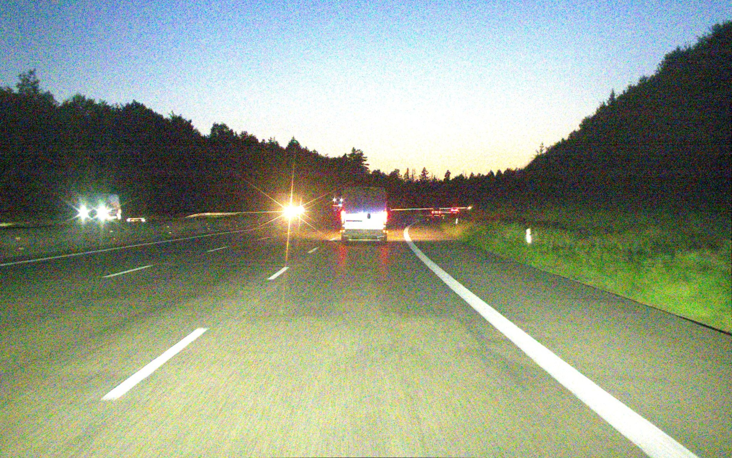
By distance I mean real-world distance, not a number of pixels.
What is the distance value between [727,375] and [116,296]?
1262 cm

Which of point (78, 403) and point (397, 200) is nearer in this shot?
point (78, 403)

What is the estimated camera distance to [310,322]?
17.9 meters

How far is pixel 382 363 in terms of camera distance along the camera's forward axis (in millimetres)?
13316

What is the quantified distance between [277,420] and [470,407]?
1.65 m

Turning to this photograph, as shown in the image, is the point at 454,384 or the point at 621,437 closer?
the point at 621,437

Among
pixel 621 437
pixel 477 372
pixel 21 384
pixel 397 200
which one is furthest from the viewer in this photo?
pixel 397 200

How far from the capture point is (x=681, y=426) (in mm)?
9501

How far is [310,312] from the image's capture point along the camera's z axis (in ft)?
63.7

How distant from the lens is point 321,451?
8.43 metres

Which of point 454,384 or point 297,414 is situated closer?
point 297,414

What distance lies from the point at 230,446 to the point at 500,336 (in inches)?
314

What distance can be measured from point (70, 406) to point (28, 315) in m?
8.66

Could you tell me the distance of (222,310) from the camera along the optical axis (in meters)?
19.9

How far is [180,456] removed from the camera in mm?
8173

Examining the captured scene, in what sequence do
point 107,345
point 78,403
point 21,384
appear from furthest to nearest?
point 107,345 > point 21,384 > point 78,403

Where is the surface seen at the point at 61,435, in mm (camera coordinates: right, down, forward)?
(-2049, 1421, 8868)

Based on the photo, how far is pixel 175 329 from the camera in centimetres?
1676

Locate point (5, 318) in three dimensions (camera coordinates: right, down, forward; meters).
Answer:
(-4.90, 1.28, 17.89)

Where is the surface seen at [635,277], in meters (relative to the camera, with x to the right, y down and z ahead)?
(5.33, 1.03, 25.55)

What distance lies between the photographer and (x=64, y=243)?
43826mm

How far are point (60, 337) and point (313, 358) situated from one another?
3.56 metres

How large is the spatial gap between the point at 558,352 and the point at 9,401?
6.51 meters
